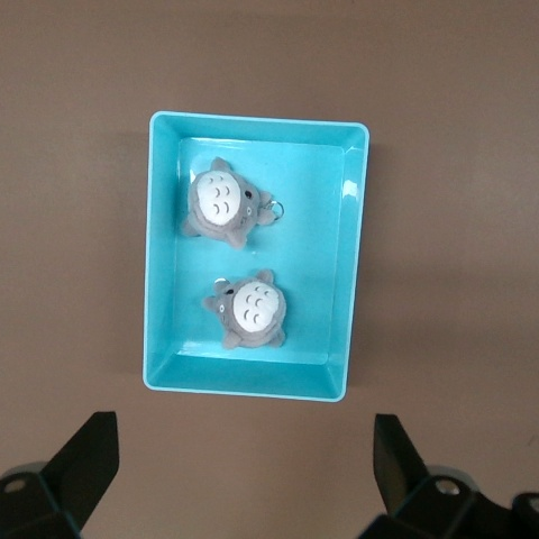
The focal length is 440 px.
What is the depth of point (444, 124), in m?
0.568
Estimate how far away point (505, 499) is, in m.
0.641
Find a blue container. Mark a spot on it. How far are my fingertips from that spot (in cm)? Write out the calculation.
Where the fingertips would meet: at (245, 438), depth ≈ 16.4 cm
Blue container: at (352, 248), depth ≈ 51.0 cm
Ahead = object depth - fingertip depth = 51.0 - 16.4 = 34.6 cm
Right of the fingertips ≈ 10.3 cm
Down from the fingertips ≈ -9.2 cm
Distance = √(ahead² + right² + down²) = √(34.6² + 10.3² + (-9.2)²) = 37.3 cm
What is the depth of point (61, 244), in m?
0.594
